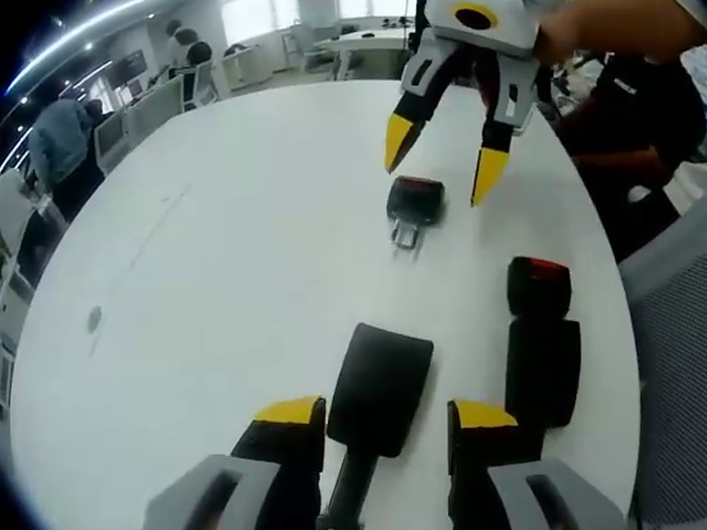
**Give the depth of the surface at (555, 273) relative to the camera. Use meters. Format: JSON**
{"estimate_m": 0.163}

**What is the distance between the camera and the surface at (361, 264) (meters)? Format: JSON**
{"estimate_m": 0.227}

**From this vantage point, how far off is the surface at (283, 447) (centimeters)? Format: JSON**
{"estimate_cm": 6.9}

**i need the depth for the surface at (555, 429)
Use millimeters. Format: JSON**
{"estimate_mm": 125}

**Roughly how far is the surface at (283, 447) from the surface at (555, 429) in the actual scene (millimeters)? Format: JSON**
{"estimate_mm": 181}

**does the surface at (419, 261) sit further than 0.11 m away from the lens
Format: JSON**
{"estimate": true}

